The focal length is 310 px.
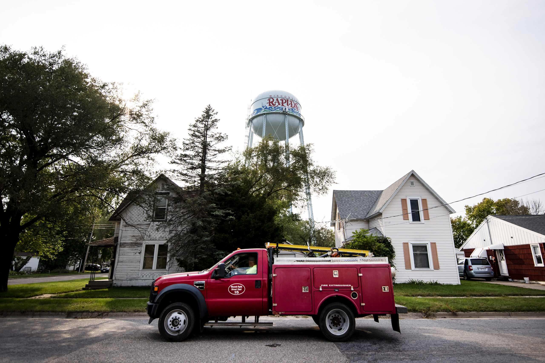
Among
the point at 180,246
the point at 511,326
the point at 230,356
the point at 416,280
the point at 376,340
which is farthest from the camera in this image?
the point at 416,280

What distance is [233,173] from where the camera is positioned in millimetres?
20156

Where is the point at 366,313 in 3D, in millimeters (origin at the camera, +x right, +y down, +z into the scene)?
(2214, 3102, 7297)

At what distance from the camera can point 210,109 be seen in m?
19.8

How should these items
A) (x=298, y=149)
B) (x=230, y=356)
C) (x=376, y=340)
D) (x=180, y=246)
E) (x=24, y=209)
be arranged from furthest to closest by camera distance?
(x=298, y=149), (x=180, y=246), (x=24, y=209), (x=376, y=340), (x=230, y=356)

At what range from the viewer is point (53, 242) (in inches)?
1251

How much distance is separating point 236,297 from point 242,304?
8.3 inches

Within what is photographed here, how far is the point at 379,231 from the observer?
73.7 ft

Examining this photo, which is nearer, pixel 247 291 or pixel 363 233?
pixel 247 291

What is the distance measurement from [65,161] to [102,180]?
11.5 ft

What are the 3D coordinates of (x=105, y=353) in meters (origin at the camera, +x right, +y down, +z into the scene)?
(-3.23, 3.35, 6.04)

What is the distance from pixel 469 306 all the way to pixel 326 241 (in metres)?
32.4

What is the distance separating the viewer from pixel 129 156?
58.7ft

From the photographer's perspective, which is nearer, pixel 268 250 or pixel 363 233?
pixel 268 250

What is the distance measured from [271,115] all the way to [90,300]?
2732cm

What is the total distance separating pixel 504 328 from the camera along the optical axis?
8.68 m

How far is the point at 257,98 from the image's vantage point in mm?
37719

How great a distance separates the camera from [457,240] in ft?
166

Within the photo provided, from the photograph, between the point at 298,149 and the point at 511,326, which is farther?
the point at 298,149

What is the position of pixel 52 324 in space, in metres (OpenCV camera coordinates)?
(-6.75, 4.37, 9.52)

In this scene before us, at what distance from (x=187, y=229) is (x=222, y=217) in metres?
2.25

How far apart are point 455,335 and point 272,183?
63.8 feet

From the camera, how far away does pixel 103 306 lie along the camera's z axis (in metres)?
11.7
